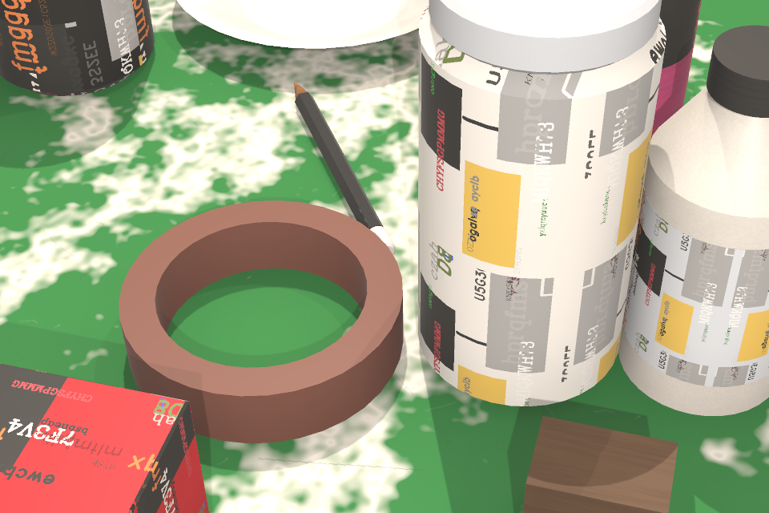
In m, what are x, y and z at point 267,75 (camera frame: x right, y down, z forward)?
(-0.055, -0.086, 0.598)

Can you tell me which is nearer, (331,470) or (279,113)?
(331,470)

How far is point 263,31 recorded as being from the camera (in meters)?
0.613

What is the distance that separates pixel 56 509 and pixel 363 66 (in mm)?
324

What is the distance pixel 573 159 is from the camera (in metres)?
0.363

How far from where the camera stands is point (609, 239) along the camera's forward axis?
15.46 inches

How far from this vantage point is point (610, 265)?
40.2 centimetres

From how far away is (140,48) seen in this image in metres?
0.591

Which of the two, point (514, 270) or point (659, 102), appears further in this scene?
point (659, 102)

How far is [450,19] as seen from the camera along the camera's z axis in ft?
1.157

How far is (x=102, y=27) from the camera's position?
1.857 ft

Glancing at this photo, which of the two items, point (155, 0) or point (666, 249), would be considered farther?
point (155, 0)

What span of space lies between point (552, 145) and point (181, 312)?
0.595 feet

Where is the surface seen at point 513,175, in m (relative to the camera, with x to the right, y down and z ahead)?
(0.038, -0.024, 0.368)

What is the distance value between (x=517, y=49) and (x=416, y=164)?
0.204m

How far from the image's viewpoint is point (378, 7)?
635mm

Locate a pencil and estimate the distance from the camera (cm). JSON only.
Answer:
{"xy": [340, 165], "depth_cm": 53.2}

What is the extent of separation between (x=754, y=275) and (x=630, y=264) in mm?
43
